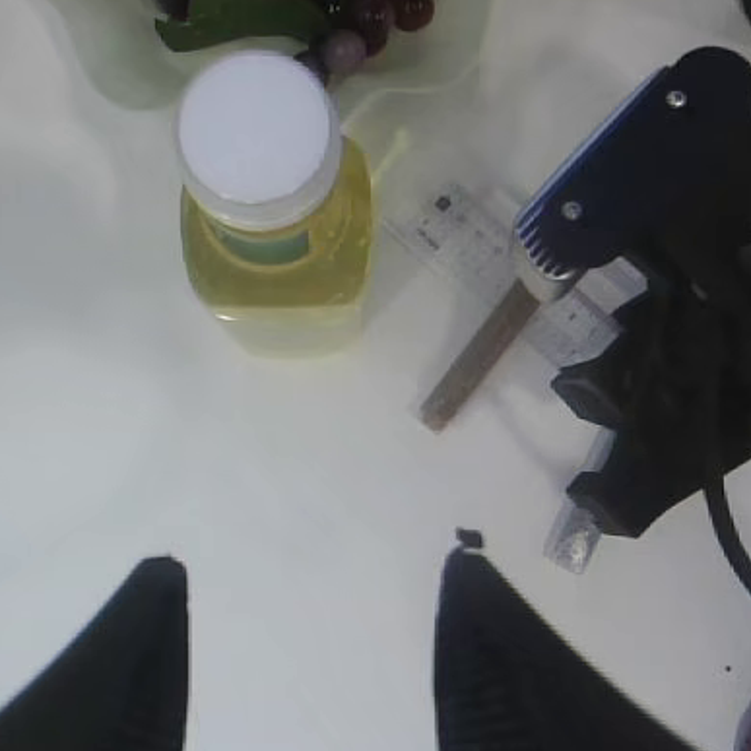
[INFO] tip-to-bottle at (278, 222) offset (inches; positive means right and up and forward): -0.3, +0.9, +5.3
